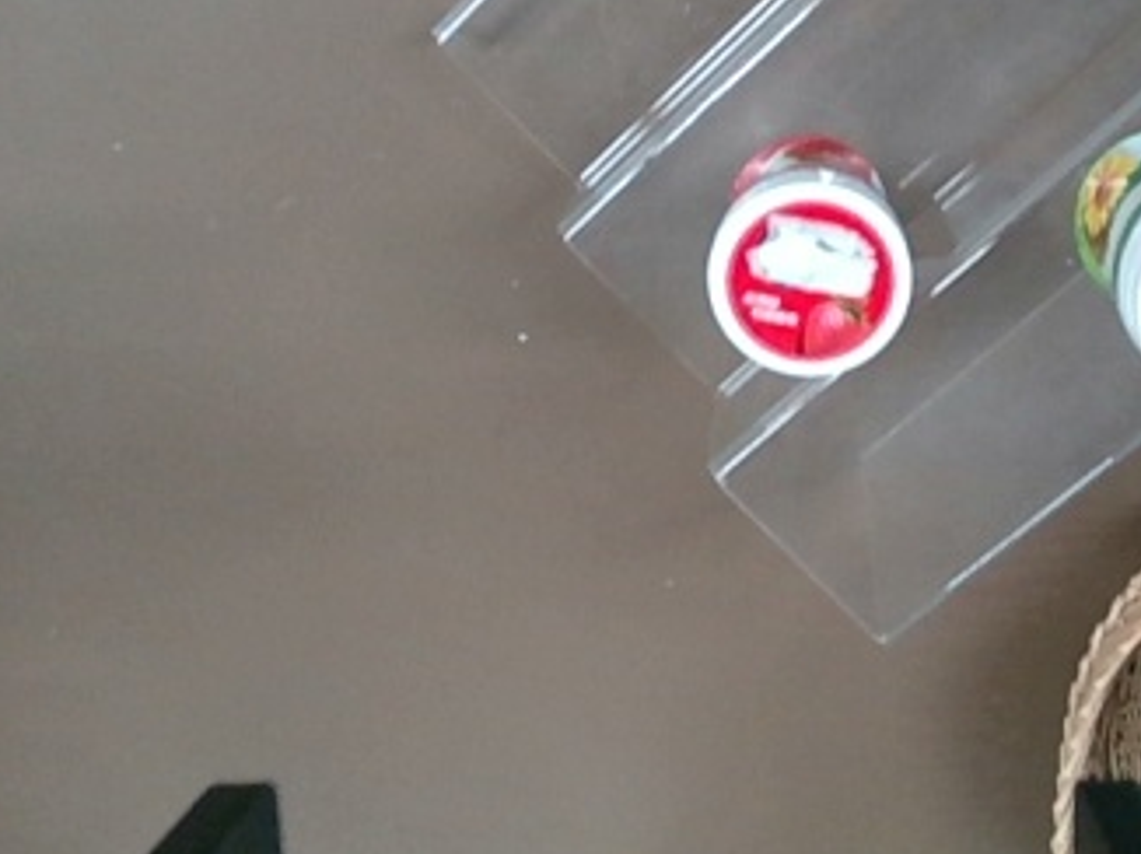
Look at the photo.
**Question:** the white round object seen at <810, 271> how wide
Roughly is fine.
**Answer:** I'd put it at 2 inches.

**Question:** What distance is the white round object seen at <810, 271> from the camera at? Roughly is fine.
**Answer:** 14 inches.

